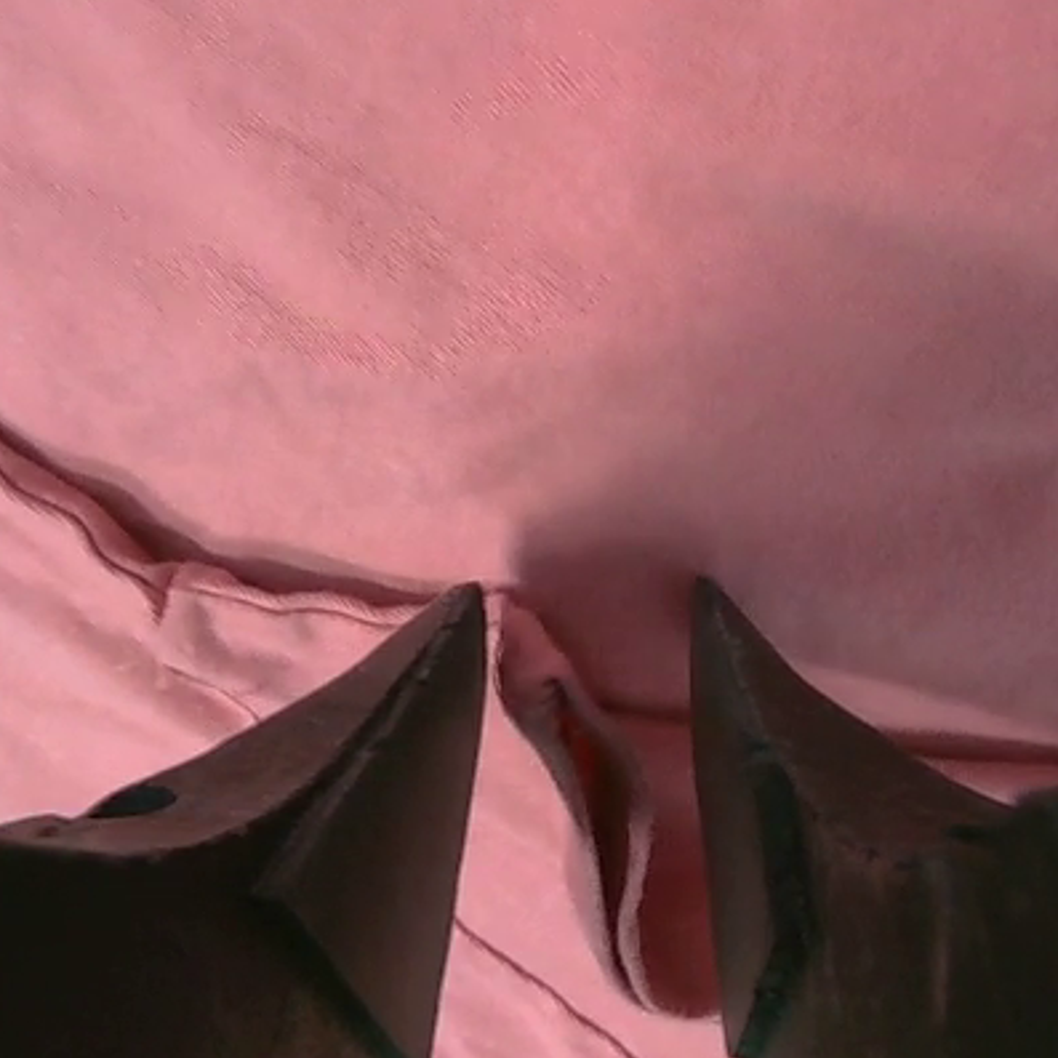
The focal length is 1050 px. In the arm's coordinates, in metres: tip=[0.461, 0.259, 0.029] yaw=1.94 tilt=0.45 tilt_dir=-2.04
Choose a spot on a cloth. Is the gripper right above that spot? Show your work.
Cloth: pixel (910, 241)
Going straight down, the gripper lands at: (602, 575)
Error right in the image ≈ 0.037 m
Error up in the image ≈ 0.055 m
Image right, in the arm's axes = (cos(yaw), sin(yaw)) = (cos(1.94), sin(1.94)) = (-0.361, 0.933)
Image up, in the arm's axes = (-sin(yaw), cos(yaw)) = (-0.933, -0.361)
Move = error right · image right + error up · image up = 0.037 · (-0.361, 0.933) + 0.055 · (-0.933, -0.361) = (-0.065, 0.015) m
Goal = tip + move = (0.461, 0.259) + (-0.065, 0.015) = (0.396, 0.274) m
Distance to move = √((-0.065)² + 0.015²) = 0.067 m
Lined up (within 0.02 m)? 0.067 ≥ 0.02, so no
